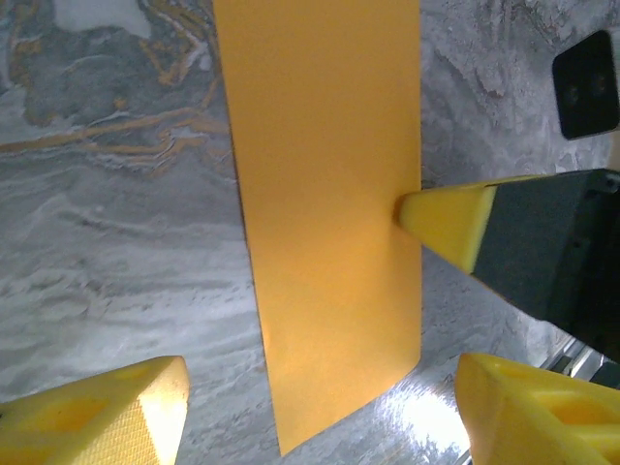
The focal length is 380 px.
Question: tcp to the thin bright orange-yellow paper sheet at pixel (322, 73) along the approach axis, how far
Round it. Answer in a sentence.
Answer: The axial distance from the jaws to the thin bright orange-yellow paper sheet at pixel (322, 73) is 0.08 meters.

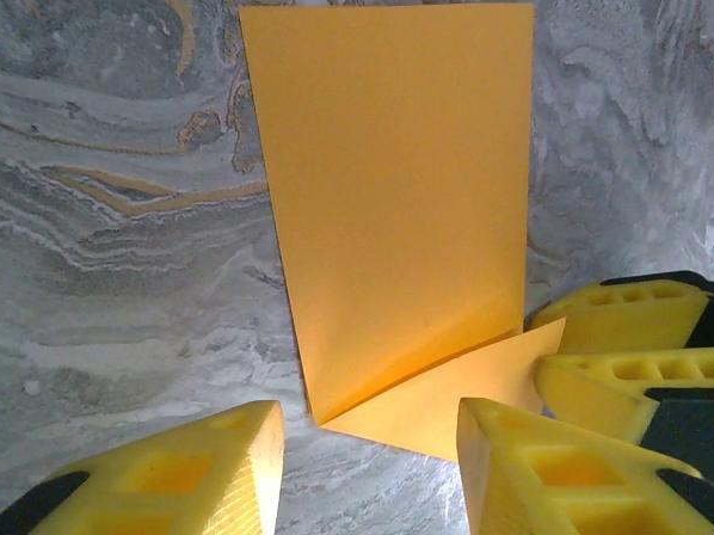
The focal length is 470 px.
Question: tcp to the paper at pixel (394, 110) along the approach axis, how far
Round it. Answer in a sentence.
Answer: The axial distance from the jaws to the paper at pixel (394, 110) is 0.06 meters.

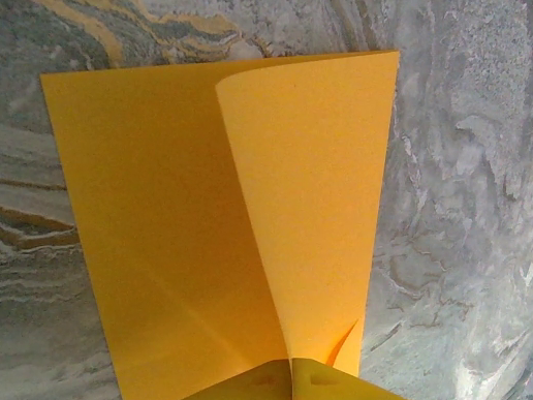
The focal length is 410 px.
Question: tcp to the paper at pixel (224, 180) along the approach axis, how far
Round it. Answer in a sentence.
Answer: The axial distance from the jaws to the paper at pixel (224, 180) is 0.02 meters.

